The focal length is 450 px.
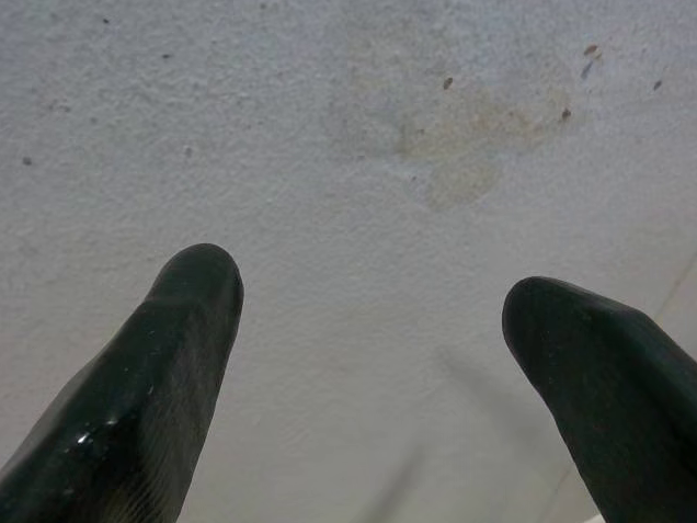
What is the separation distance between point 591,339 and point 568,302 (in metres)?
0.01

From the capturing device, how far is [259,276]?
0.17m

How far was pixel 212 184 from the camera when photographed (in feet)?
0.47

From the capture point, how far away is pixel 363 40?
137 millimetres

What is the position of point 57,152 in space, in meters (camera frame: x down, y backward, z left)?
(-0.030, -0.123, 0.081)

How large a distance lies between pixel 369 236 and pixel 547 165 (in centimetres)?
9.0

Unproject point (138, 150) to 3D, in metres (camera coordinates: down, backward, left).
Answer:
(-0.033, -0.131, 0.062)

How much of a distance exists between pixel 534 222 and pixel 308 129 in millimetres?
131

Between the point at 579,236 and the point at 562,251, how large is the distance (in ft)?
0.04

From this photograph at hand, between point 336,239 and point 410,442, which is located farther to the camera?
point 410,442

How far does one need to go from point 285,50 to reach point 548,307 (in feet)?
0.33

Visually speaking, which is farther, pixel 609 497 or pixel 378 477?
pixel 378 477

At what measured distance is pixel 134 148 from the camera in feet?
0.43

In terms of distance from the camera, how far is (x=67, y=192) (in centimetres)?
13.0

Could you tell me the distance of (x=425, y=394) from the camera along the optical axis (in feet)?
0.90

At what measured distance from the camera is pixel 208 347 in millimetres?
79

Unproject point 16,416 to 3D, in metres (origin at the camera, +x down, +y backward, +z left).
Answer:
(0.058, -0.167, 0.125)

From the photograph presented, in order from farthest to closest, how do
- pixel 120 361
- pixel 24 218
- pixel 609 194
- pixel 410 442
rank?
pixel 410 442 > pixel 609 194 > pixel 24 218 > pixel 120 361

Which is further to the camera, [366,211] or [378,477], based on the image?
[378,477]

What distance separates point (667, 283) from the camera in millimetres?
325

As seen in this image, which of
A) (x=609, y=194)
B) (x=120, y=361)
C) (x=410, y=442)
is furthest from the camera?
(x=410, y=442)

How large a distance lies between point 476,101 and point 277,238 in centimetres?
9.1

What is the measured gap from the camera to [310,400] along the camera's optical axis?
23.5cm
